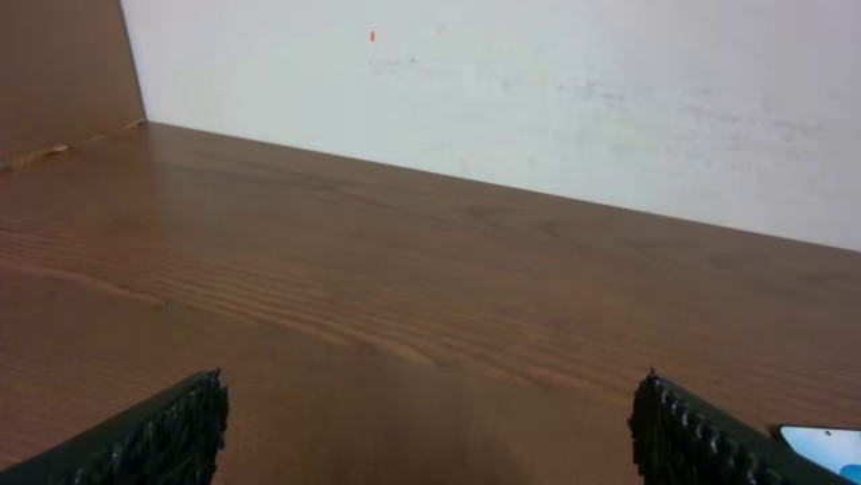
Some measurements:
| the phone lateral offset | 263 millimetres right |
